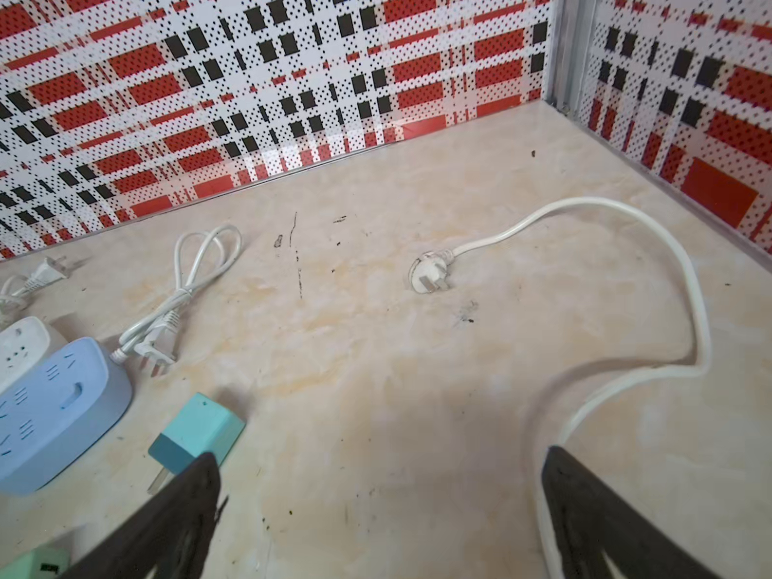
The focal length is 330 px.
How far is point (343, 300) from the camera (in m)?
0.297
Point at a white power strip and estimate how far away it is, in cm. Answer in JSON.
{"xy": [28, 342], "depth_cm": 31.5}
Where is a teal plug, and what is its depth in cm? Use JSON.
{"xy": [207, 427], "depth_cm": 21.7}
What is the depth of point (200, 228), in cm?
44.7
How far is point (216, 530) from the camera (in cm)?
19.9
